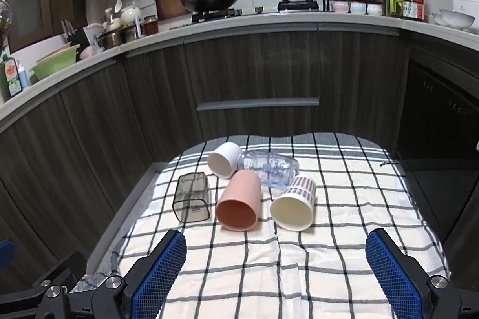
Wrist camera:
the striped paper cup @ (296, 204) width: 7.0 cm
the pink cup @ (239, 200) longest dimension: 11.9 cm
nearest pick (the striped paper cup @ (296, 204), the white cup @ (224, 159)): The striped paper cup
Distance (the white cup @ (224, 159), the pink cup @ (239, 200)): 16.1 cm
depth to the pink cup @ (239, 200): 38.7 cm
